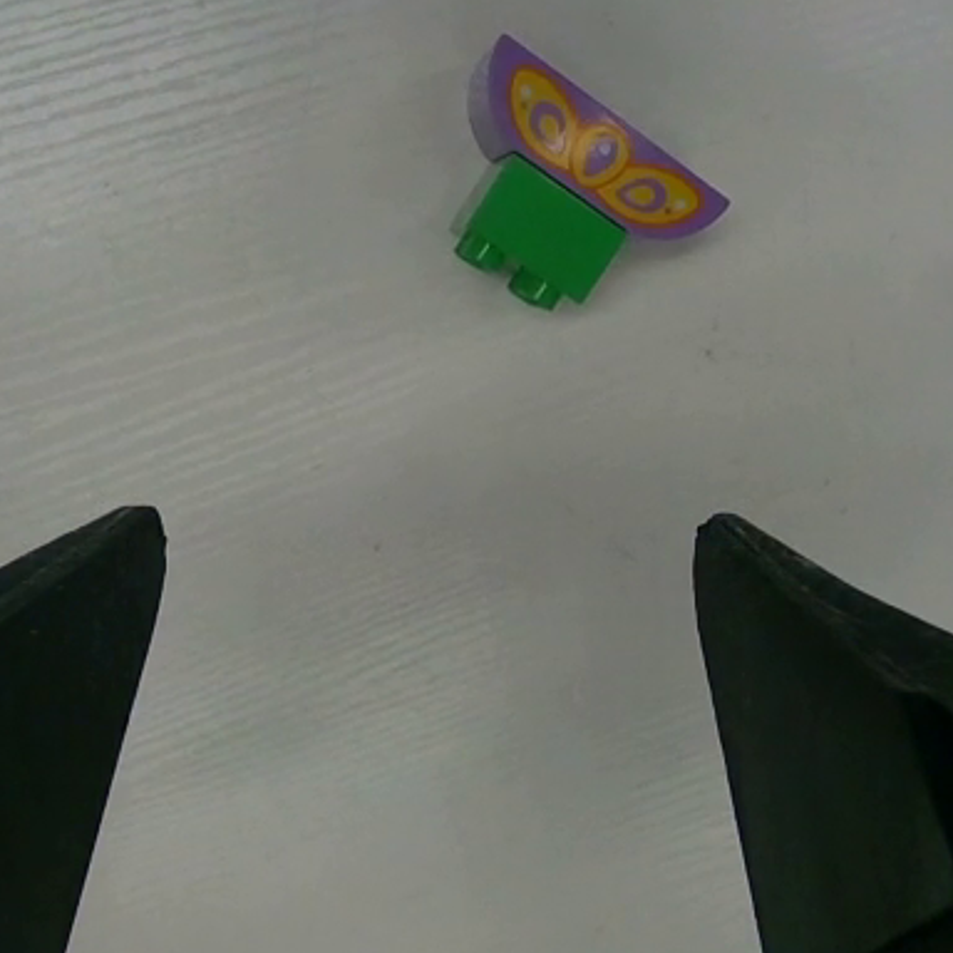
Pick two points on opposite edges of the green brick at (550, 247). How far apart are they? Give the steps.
Physical size ≈ 3.2 cm
Edge pixels: (475, 197), (596, 278)
Size in pixels = sqrt((596 - 475)^2 + (278 - 197)^2) = 146 px
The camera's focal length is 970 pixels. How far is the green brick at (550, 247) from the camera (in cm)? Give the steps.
Distance from the camera = focal length * physical size / size in pixels = 970 * 3.2 / 146 = 21.3 cm
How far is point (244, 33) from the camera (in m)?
0.23
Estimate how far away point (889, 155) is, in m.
0.25
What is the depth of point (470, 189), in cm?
24.0
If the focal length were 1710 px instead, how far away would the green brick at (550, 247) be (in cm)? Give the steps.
Distance from the camera = focal length * physical size / size in pixels = 1710 * 3.2 / 146 = 37.5 cm
